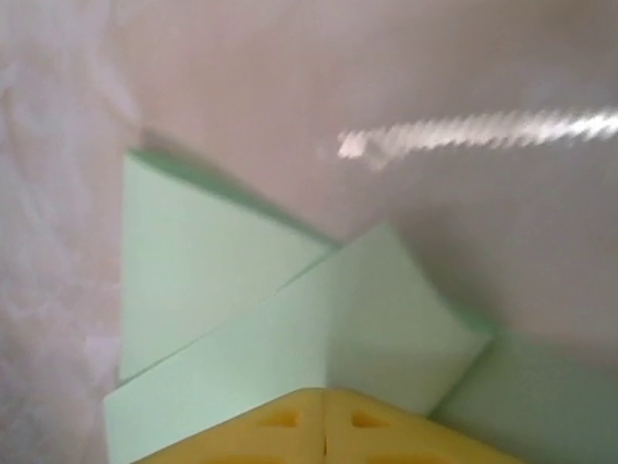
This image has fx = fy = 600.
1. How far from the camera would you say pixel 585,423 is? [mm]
The camera is 70 mm from pixel 585,423.
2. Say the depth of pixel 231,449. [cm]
Looks like 7.3 cm.
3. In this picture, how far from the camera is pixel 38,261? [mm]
I'd say 154 mm.
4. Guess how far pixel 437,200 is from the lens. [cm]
Roughly 7.6 cm from the viewpoint.
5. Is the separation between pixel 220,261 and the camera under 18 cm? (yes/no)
yes
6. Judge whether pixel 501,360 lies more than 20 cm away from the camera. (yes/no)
no
